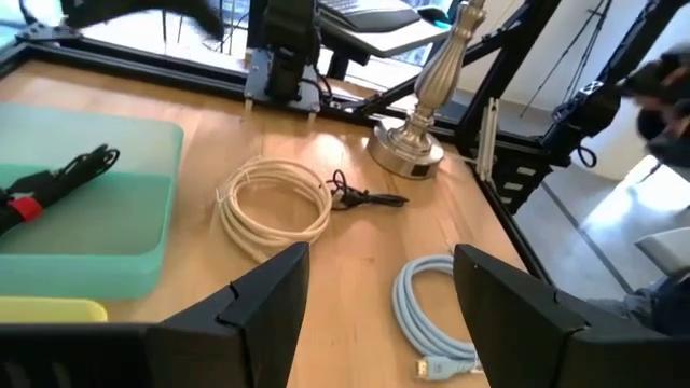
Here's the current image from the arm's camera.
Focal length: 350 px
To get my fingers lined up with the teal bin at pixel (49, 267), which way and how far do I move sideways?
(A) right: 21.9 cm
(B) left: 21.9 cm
B
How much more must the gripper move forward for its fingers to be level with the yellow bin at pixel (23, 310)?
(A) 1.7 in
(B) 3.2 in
B
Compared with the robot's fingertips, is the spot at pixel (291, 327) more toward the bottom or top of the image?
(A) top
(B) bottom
B
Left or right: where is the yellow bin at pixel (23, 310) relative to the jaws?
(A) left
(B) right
A
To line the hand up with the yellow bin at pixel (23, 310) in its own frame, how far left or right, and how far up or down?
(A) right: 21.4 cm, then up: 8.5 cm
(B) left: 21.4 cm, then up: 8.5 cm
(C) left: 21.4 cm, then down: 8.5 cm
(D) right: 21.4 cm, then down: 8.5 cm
C
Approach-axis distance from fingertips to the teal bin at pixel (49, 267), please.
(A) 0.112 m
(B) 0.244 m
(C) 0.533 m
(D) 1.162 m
A
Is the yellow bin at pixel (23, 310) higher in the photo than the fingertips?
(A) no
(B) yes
A
